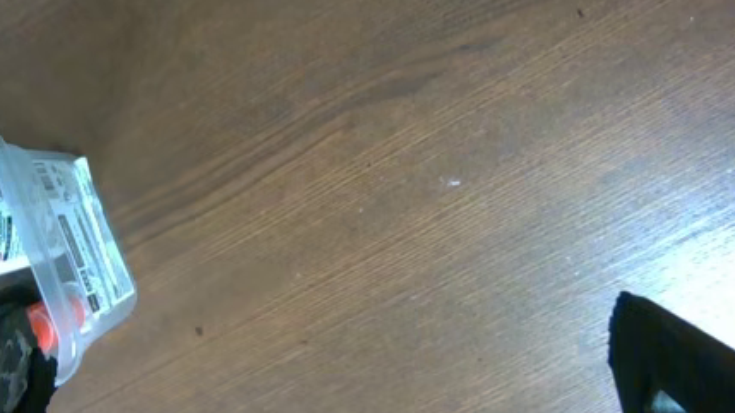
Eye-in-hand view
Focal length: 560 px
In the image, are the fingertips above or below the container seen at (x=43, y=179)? Below
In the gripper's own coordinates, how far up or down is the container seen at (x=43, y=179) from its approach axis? Down: 7.8 centimetres
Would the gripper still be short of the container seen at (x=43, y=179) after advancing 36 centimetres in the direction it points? No
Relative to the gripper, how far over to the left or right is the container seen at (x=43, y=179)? Left: 14.1 centimetres
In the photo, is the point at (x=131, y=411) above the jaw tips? No
